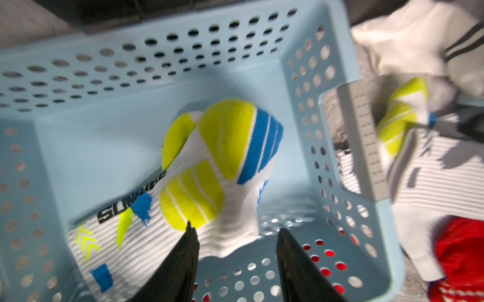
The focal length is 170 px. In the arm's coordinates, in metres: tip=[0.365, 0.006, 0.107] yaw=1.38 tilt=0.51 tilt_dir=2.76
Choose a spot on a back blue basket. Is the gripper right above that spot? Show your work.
Back blue basket: at (94, 95)
Spot straight below the gripper: (235, 223)
Offset right in the picture ~ -0.130 m
Offset up in the picture ~ 0.095 m
Picture right, in the arm's axes = (cos(yaw), sin(yaw)) = (cos(1.38), sin(1.38)) = (0.190, 0.982)
Picture up, in the arm's axes = (-sin(yaw), cos(yaw)) = (-0.982, 0.190)
Move = offset right * picture right + offset up * picture up = -0.130 * (0.190, 0.982) + 0.095 * (-0.982, 0.190) = (-0.118, -0.110) m
Target = tip + move = (0.365, 0.006) + (-0.118, -0.110) = (0.247, -0.104) m
Length of the move = sqrt((-0.118)**2 + (-0.110)**2) = 0.161 m
Lined up (within 0.02 m)? 0.161 >= 0.02, so no
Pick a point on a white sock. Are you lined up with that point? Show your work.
White sock: at (207, 190)
Spot straight below the gripper: (235, 223)
Offset right in the picture ~ -0.020 m
Offset up in the picture ~ 0.019 m
Picture right, in the arm's axes = (cos(yaw), sin(yaw)) = (cos(1.38), sin(1.38)) = (0.190, 0.982)
Picture up, in the arm's axes = (-sin(yaw), cos(yaw)) = (-0.982, 0.190)
Move = offset right * picture right + offset up * picture up = -0.020 * (0.190, 0.982) + 0.019 * (-0.982, 0.190) = (-0.022, -0.016) m
Target = tip + move = (0.365, 0.006) + (-0.022, -0.016) = (0.343, -0.010) m
Length of the move = sqrt((-0.022)**2 + (-0.016)**2) = 0.027 m
Lined up (within 0.02 m)? 0.027 >= 0.02, so no
